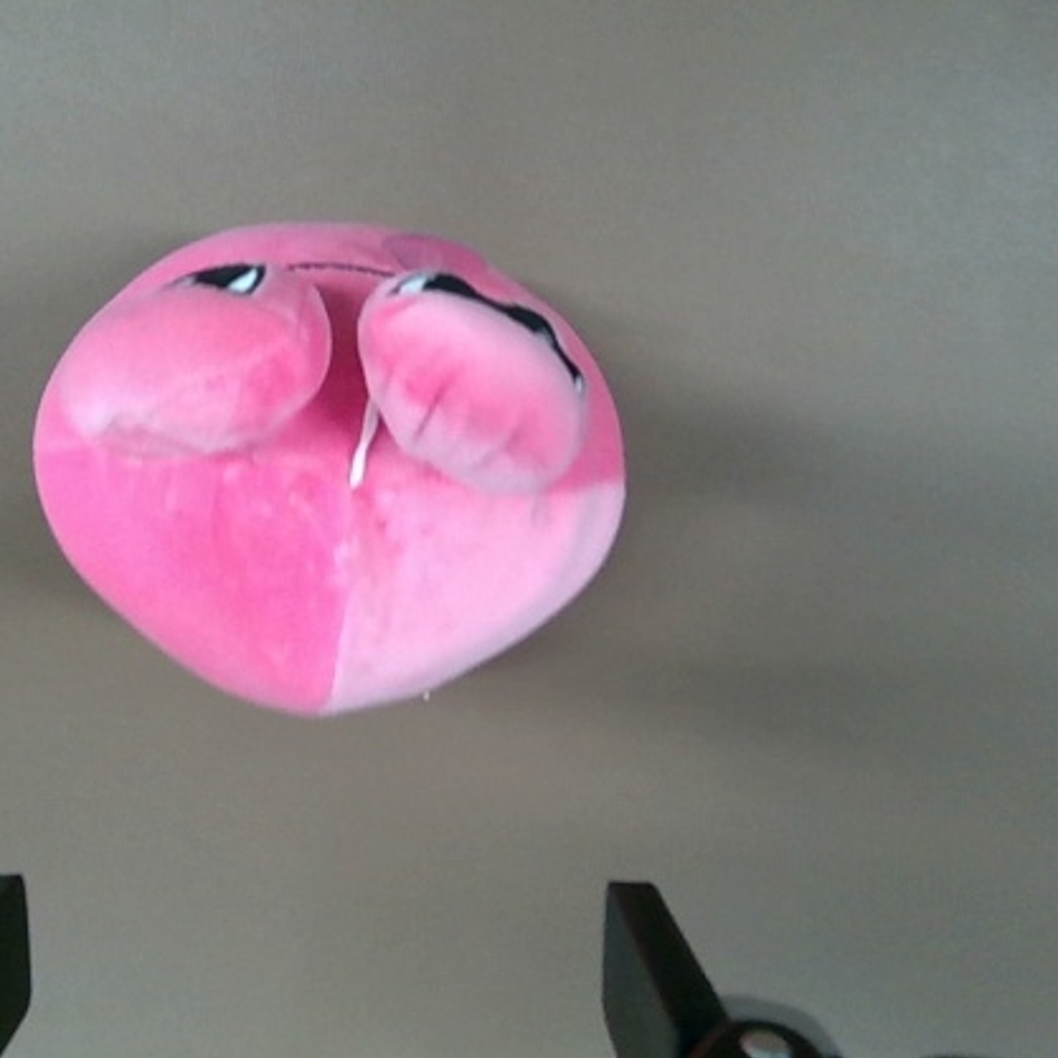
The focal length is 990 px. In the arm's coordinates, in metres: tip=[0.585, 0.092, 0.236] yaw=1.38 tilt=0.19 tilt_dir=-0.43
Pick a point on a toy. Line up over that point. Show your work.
Toy: at (331, 450)
Spot straight below the gripper: (365, 654)
Gap right in the picture ≈ -0.007 m
Gap up in the picture ≈ 0.059 m
Picture right, in the arm's axes = (cos(yaw), sin(yaw)) = (cos(1.38), sin(1.38)) = (0.190, 0.982)
Picture up, in the arm's axes = (-sin(yaw), cos(yaw)) = (-0.982, 0.190)
Move = gap right · picture right + gap up · picture up = -0.007 · (0.190, 0.982) + 0.059 · (-0.982, 0.190) = (-0.059, 0.004) m
New position = tip + move = (0.585, 0.092) + (-0.059, 0.004) = (0.526, 0.096) m
Distance to move = √((-0.059)² + 0.004²) = 0.059 m
Lined up to begin with (within 0.02 m)? 0.059 ≥ 0.02, so no
